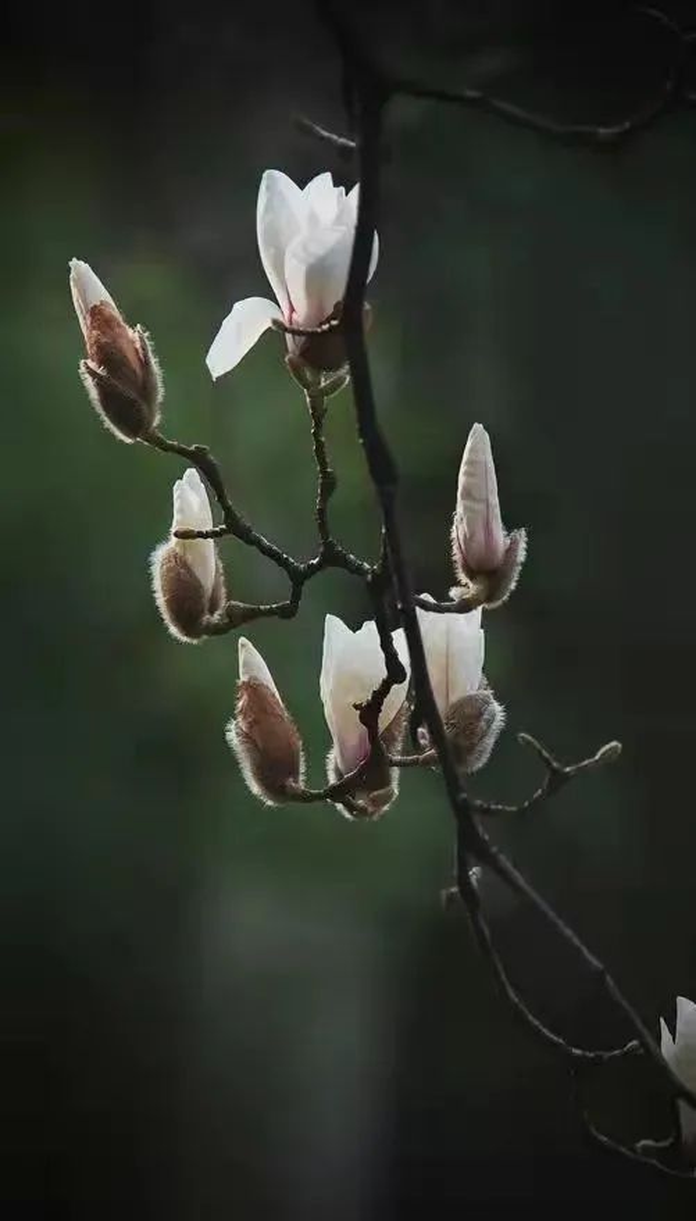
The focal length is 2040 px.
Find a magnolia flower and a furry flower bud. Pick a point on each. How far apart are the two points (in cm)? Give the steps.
Magnolia flower: at (293, 267), depth ~ 69.7 cm
Furry flower bud: at (343, 714), depth ~ 74.4 cm
Offset across the image ~ 15.6 cm
Depth offset = 74.4 - 69.7 = 4.7 cm
Straight-line distance = sqrt(offset across the image**2 + depth offset**2) = sqrt(15.6**2 + 4.7**2) = 16.3 cm
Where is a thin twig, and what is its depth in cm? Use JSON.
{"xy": [550, 778], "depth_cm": 68.1}
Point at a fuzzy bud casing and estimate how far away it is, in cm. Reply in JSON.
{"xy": [484, 528], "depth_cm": 71.4}
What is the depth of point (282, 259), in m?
0.712
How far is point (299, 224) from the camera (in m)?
0.708
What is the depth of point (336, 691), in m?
0.743
